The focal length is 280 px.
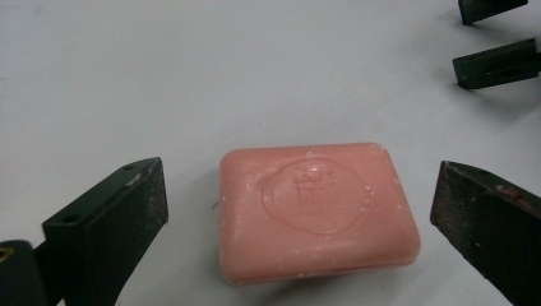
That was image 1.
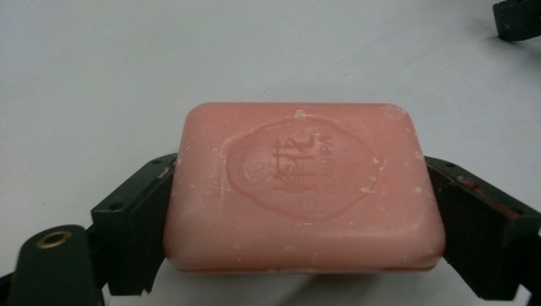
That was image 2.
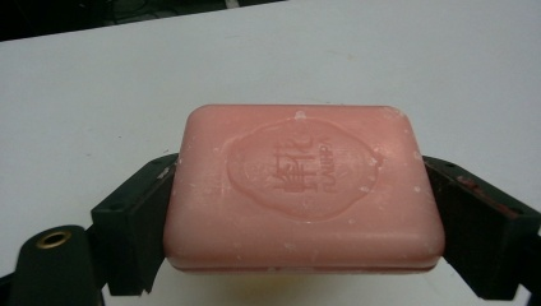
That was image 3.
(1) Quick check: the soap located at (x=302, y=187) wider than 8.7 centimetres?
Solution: no
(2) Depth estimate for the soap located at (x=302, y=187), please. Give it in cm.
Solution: about 7.6 centimetres
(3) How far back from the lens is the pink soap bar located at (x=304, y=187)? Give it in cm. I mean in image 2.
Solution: about 7.4 centimetres
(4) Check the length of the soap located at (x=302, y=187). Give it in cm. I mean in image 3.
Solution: about 7.3 centimetres
